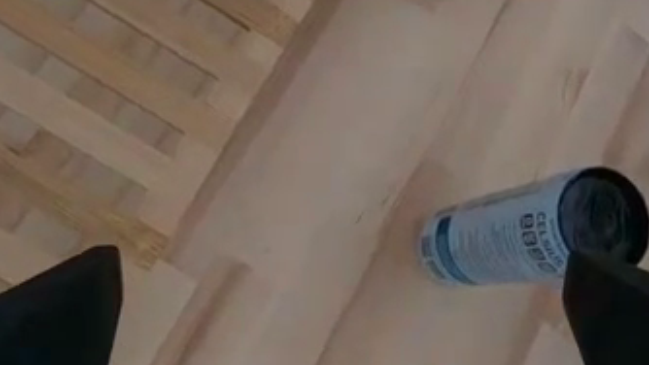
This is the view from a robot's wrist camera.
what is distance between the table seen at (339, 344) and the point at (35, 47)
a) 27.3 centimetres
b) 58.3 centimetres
a

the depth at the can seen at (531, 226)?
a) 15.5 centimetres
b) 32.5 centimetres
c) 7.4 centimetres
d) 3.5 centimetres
b

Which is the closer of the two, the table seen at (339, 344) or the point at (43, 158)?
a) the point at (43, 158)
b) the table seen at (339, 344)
a

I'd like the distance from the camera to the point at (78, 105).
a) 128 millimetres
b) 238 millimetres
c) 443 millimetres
b

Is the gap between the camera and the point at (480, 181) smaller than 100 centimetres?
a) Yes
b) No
a

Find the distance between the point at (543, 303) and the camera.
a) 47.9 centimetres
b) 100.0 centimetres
a

